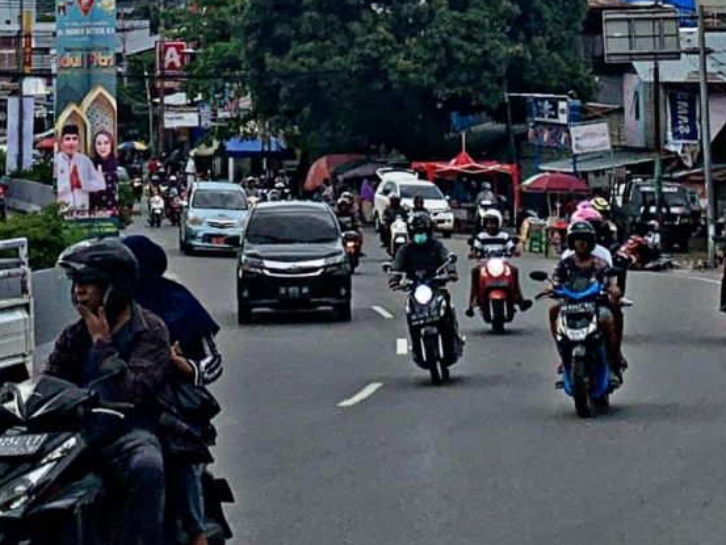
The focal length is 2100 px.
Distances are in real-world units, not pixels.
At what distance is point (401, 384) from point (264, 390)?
1.39 metres

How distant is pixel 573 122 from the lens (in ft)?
229

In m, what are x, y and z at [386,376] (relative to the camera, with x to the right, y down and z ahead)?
(0.25, 1.10, 22.29)

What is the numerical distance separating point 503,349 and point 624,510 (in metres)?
12.8

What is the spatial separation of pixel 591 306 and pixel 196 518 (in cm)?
1042

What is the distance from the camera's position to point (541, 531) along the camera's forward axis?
11.8 m

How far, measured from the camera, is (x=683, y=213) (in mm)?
55417

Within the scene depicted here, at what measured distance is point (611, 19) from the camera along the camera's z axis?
204 ft

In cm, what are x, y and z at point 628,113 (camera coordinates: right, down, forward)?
(984, -591, 7914)

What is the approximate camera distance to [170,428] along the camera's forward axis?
7.90 m

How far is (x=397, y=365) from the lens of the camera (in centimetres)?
2354

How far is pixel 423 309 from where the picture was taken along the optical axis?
21.1 meters

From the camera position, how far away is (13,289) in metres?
16.1

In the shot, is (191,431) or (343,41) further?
(343,41)

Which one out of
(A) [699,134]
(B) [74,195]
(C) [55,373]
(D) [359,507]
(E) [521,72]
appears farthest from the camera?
(E) [521,72]

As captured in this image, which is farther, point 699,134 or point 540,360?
point 699,134

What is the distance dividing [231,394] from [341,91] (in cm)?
5306

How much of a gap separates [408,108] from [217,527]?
6746cm

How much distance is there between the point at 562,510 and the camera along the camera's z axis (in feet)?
41.5

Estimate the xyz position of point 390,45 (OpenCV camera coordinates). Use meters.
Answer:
(0.93, -7.77, 72.22)

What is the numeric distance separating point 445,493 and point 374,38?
59175 mm

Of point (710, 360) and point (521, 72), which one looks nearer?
point (710, 360)

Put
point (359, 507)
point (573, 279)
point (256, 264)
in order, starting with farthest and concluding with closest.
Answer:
point (256, 264) > point (573, 279) > point (359, 507)
